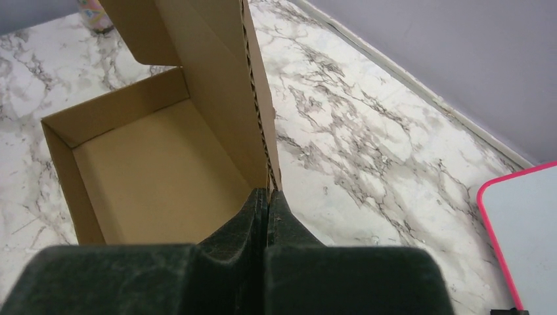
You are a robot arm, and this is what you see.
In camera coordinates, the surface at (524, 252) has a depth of 0.30 m.
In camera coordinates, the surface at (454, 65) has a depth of 0.45 m.
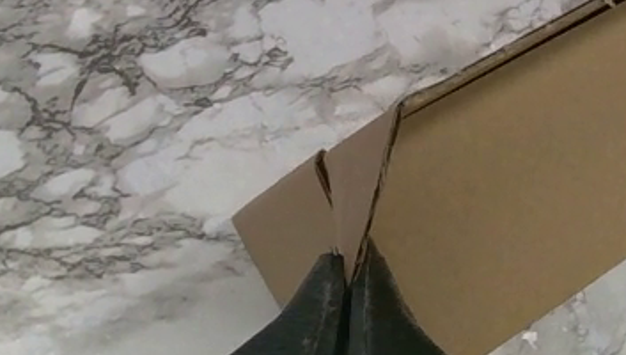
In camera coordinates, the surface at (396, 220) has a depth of 0.18 m.
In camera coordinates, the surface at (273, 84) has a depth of 0.37 m.
